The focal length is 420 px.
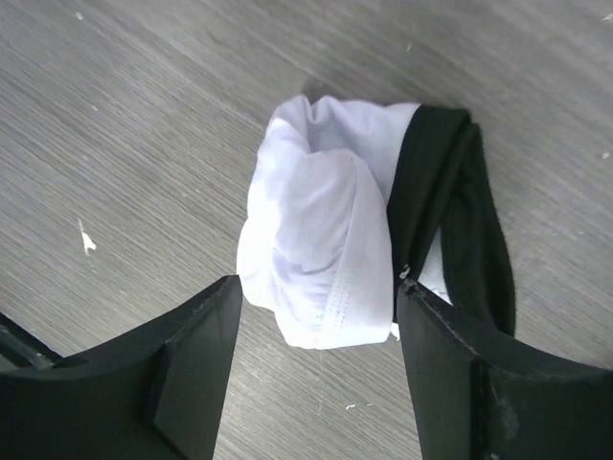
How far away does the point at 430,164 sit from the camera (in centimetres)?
16.6

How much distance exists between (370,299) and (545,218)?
9.2cm

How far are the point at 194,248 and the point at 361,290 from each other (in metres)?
0.12

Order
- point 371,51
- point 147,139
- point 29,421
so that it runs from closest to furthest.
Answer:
point 29,421 < point 371,51 < point 147,139

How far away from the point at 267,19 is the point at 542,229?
0.16 meters

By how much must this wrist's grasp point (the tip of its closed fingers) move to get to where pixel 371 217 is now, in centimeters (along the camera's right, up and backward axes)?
(2.2, 2.5, -1.5)

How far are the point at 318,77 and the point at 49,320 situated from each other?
0.821ft

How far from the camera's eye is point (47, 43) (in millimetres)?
228

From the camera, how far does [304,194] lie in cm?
15.8

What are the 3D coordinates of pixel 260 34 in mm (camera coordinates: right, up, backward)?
(-22, 92, -196)

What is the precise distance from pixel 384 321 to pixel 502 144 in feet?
0.31

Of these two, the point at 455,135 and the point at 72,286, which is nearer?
the point at 455,135

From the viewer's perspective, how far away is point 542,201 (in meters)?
0.18

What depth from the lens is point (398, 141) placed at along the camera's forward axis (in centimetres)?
17.7

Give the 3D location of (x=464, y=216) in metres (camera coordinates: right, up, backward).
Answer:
(0.067, 0.006, -0.173)

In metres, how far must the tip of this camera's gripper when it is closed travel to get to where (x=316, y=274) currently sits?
0.02

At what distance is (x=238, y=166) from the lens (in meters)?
0.22

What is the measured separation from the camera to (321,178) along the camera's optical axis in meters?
0.16

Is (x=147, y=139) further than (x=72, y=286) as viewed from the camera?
No

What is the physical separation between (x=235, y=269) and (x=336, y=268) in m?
0.09

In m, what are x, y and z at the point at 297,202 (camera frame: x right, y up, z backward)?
(-0.003, 0.010, -0.160)

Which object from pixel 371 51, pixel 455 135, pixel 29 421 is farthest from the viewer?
pixel 371 51

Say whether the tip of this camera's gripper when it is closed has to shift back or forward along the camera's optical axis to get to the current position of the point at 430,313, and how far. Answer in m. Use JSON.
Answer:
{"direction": "back", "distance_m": 0.046}

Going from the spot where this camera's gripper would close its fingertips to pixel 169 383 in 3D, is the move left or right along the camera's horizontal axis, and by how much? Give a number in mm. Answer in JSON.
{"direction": "left", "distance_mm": 31}

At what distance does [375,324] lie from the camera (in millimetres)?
172

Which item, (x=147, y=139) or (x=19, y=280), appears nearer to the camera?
(x=147, y=139)

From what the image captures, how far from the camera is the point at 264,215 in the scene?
182 mm
